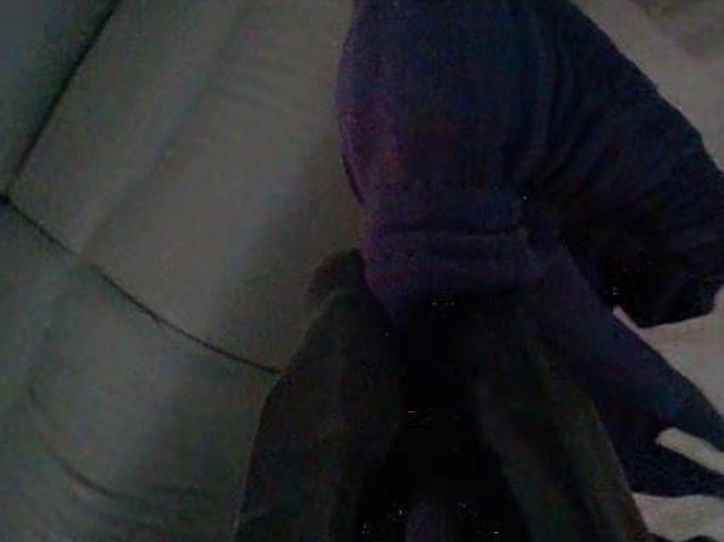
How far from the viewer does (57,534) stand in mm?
478

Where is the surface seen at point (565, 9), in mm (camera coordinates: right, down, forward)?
(30, -39, 83)

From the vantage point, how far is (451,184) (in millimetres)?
72

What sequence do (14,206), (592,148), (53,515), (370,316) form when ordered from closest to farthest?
1. (370,316)
2. (592,148)
3. (53,515)
4. (14,206)

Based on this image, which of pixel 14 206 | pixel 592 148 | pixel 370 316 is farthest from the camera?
pixel 14 206

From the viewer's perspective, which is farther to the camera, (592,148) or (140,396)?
(140,396)

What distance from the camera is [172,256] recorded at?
50.5 cm

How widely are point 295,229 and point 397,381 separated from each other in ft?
1.565

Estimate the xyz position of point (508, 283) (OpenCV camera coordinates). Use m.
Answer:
(0.018, 0.002, 0.072)

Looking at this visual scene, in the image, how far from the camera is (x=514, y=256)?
0.073 metres

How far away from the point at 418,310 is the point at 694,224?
7.9 cm

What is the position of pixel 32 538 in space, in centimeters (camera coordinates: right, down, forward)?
(-26.9, 21.8, 47.7)

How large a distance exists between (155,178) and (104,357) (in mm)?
177

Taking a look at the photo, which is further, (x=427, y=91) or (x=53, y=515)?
(x=53, y=515)

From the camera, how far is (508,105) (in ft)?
0.238

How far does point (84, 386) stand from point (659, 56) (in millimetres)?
830

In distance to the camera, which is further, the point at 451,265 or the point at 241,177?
the point at 241,177

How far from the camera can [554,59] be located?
0.078 m

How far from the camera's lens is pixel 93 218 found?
0.599 meters

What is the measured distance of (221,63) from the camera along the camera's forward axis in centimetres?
57.1

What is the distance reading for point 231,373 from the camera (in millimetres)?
522
